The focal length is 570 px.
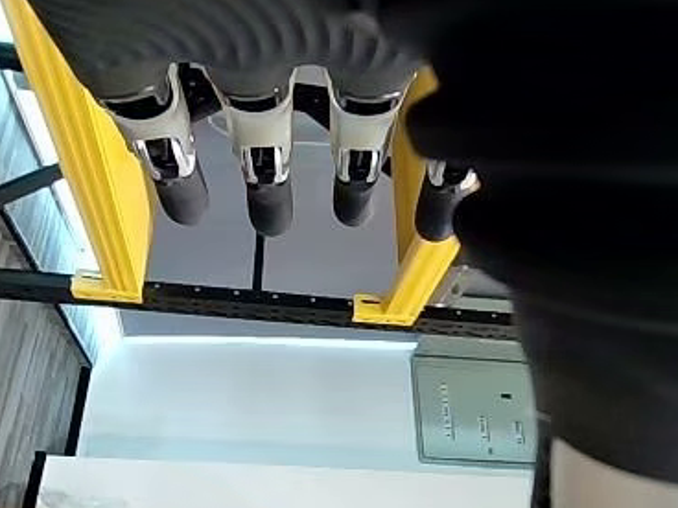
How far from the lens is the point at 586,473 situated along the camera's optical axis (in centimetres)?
6.6

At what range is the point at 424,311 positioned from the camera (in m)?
0.735

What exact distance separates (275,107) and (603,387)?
0.370 ft

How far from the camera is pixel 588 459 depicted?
6.5 centimetres

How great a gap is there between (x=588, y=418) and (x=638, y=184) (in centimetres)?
2.4

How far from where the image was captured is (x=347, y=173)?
0.186m

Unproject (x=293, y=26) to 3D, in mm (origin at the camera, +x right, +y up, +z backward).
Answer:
(-7, 31, -89)

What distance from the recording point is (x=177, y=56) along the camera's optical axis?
3.90 inches

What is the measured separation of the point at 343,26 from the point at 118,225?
20.41 inches

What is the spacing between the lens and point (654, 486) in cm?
6.1

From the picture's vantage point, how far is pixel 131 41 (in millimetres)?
95

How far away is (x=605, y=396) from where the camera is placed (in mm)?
61

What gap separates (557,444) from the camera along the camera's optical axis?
69 millimetres

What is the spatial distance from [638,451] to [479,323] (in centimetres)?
70.4

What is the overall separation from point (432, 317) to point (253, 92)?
64.2cm

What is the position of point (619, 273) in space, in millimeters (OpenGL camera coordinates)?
(25, -2, -56)

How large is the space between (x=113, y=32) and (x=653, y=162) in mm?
75

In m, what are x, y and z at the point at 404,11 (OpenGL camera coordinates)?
(0.006, 0.024, -0.066)
